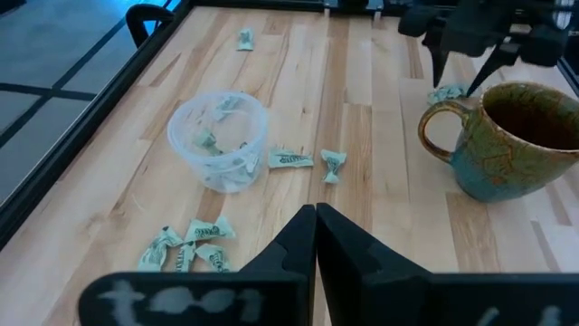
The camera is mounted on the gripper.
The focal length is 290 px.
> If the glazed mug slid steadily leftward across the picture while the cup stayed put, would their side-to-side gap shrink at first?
yes
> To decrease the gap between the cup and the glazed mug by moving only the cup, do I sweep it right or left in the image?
right
